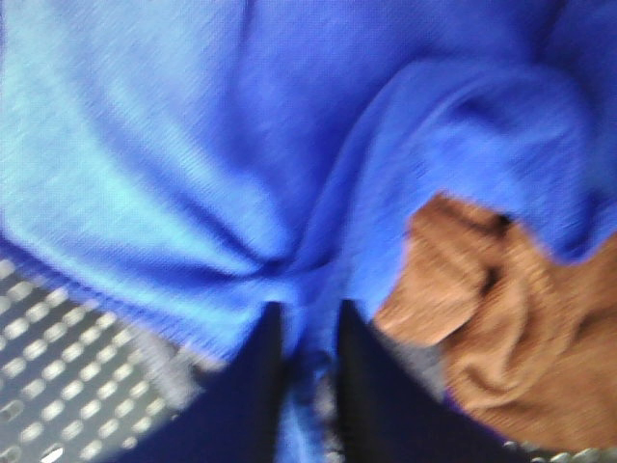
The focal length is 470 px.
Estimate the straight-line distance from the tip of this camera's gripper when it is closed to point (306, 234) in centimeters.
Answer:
4.4

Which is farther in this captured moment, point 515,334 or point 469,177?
point 515,334

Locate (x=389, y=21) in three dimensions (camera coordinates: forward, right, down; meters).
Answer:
(0.137, 0.024, -0.054)

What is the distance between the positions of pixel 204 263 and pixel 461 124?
9.5cm

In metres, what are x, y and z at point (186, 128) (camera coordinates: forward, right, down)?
(0.149, -0.038, -0.026)

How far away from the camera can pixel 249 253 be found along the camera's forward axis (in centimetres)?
16.3

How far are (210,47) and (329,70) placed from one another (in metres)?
0.036

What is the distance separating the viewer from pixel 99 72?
0.147 metres

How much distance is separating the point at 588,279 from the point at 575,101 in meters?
0.071

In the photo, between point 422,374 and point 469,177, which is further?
point 422,374

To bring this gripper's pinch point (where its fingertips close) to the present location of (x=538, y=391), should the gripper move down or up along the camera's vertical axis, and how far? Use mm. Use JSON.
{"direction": "down", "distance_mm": 33}

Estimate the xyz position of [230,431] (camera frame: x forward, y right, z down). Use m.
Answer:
(0.066, -0.010, 0.030)

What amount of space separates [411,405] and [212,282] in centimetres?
10.4

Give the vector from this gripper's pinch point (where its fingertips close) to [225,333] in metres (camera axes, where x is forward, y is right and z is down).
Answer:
(0.052, -0.029, 0.013)

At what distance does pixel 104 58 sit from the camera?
0.475ft

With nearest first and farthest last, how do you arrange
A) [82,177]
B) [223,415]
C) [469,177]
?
[223,415] → [469,177] → [82,177]

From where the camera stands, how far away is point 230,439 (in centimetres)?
6.3

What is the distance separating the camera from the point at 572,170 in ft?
0.427

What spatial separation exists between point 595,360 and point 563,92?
0.329 ft

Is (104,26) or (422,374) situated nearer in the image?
(104,26)

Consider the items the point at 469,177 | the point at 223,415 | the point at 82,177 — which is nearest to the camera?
the point at 223,415

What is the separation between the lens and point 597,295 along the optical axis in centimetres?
16.4

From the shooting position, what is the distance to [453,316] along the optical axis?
0.169m

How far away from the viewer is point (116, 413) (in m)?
0.185

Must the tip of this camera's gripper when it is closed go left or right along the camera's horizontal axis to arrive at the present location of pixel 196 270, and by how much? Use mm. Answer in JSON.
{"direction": "left", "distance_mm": 38}

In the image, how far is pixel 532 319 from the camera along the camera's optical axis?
167 mm

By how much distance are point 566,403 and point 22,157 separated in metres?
0.210
